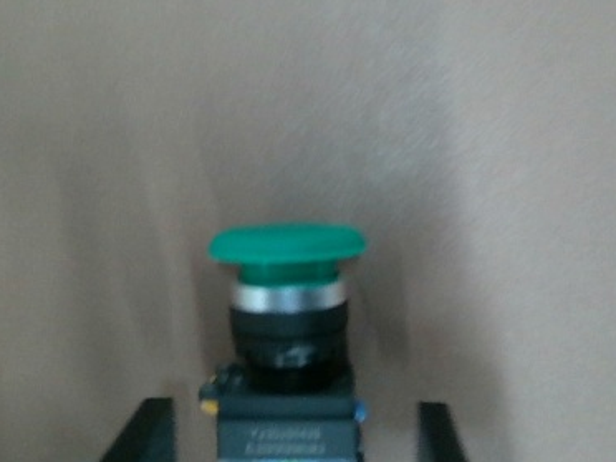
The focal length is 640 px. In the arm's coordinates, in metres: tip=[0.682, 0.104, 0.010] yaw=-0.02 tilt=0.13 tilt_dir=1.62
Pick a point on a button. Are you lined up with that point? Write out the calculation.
Button: at (285, 424)
Going straight down, the gripper lands at: (299, 434)
Offset right in the picture ≈ -0.002 m
Offset up in the picture ≈ 0.007 m
Picture right, in the arm's axes = (cos(yaw), sin(yaw)) = (cos(-0.02), sin(-0.02)) = (1.000, -0.020)
Picture up, in the arm's axes = (-sin(yaw), cos(yaw)) = (0.020, 1.000)
Move = offset right × picture right + offset up × picture up = -0.002 × (1.000, -0.020) + 0.007 × (0.020, 1.000) = (-0.002, 0.007) m
Goal = tip + move = (0.682, 0.104) + (-0.002, 0.007) = (0.680, 0.111) m
Length of the move = √((-0.002)² + 0.007²) = 0.007 m
Lined up (within 0.02 m)? 0.007 < 0.02, so yes
